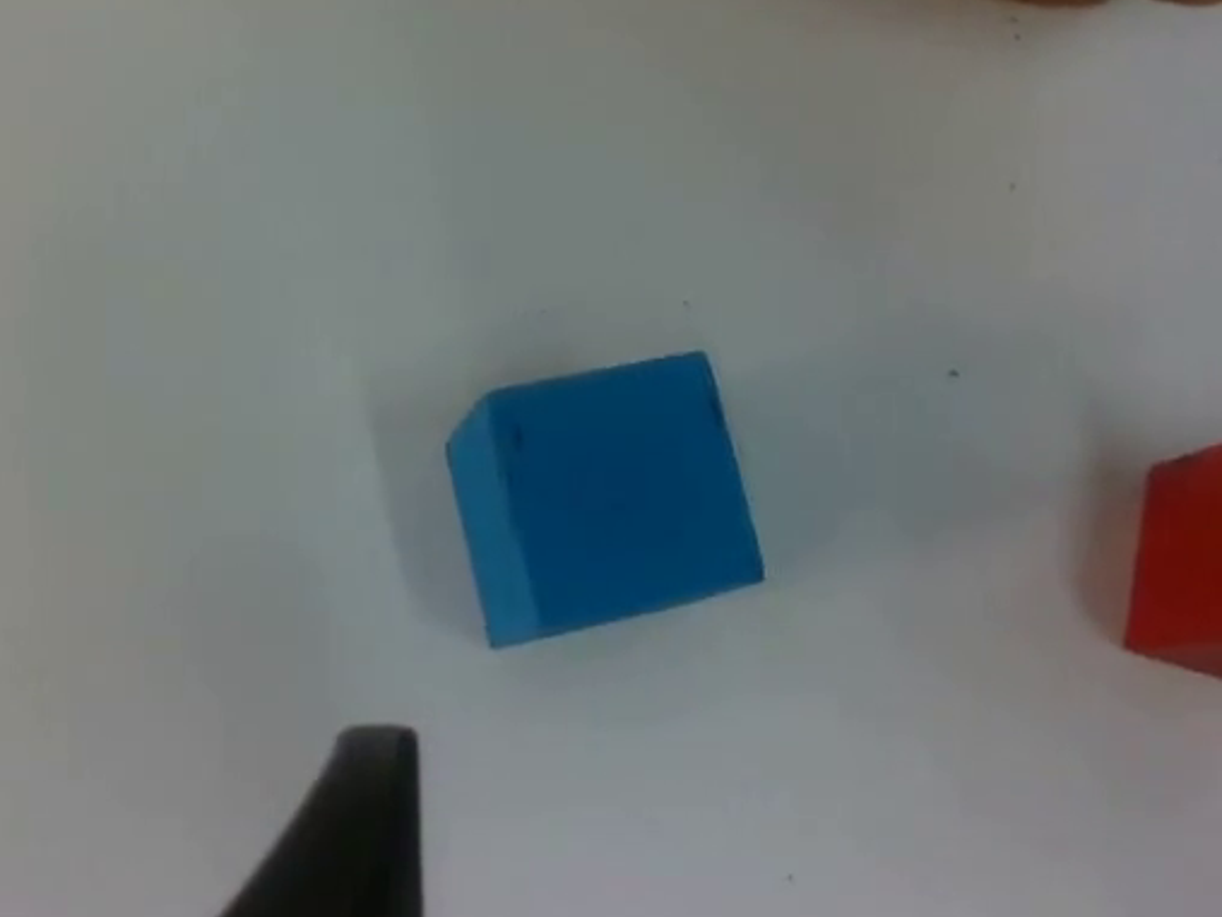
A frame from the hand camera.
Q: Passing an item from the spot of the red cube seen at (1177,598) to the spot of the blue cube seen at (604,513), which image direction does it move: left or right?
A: left
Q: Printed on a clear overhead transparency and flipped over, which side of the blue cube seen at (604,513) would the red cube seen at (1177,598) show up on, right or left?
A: left
